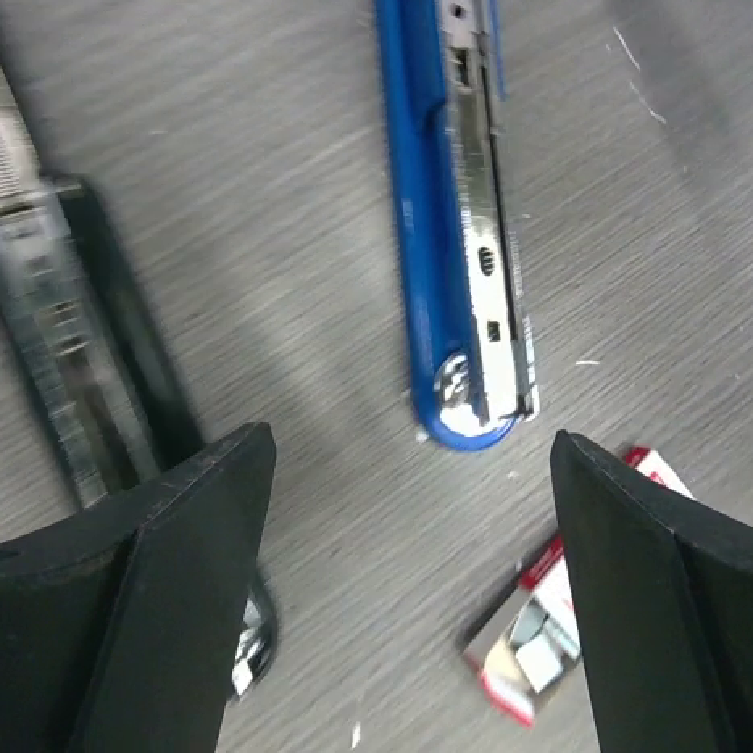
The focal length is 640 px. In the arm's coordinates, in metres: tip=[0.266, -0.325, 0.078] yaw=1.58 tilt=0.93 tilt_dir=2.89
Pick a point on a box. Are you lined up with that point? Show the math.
Box: at (521, 652)
Going straight down, the gripper lands at: (353, 421)
Gap right in the image ≈ 0.058 m
Gap up in the image ≈ -0.081 m
Image right, in the arm's axes = (cos(yaw), sin(yaw)) = (cos(1.58), sin(1.58)) = (-0.009, 1.000)
Image up, in the arm's axes = (-sin(yaw), cos(yaw)) = (-1.000, -0.009)
Move = gap right * image right + gap up * image up = 0.058 * (-0.009, 1.000) + (-0.081) * (-1.000, -0.009) = (0.080, 0.059) m
Goal = tip + move = (0.266, -0.325) + (0.080, 0.059) = (0.346, -0.266) m
Length of the move = sqrt(0.080^2 + 0.059^2) = 0.099 m
Lined up (within 0.02 m)? 0.099 >= 0.02, so no
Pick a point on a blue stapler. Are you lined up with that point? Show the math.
Blue stapler: at (471, 350)
Going straight down, the gripper lands at: (353, 421)
Gap right in the image ≈ 0.028 m
Gap up in the image ≈ 0.023 m
Image right, in the arm's axes = (cos(yaw), sin(yaw)) = (cos(1.58), sin(1.58)) = (-0.009, 1.000)
Image up, in the arm's axes = (-sin(yaw), cos(yaw)) = (-1.000, -0.009)
Move = gap right * image right + gap up * image up = 0.028 * (-0.009, 1.000) + 0.023 * (-1.000, -0.009) = (-0.023, 0.028) m
Goal = tip + move = (0.266, -0.325) + (-0.023, 0.028) = (0.243, -0.297) m
Length of the move = sqrt((-0.023)^2 + 0.028^2) = 0.036 m
Lined up (within 0.02 m)? 0.036 >= 0.02, so no
